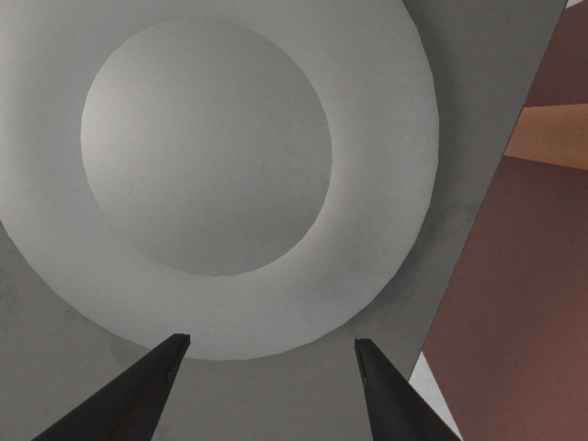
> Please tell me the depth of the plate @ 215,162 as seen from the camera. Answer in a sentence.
It's about 183 millimeters away.
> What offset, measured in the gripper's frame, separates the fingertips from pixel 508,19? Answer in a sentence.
Travel 109 millimeters to the right, 136 millimeters up and 57 millimeters forward.
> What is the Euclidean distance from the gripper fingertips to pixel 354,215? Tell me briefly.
Around 77 millimeters, I'd say.
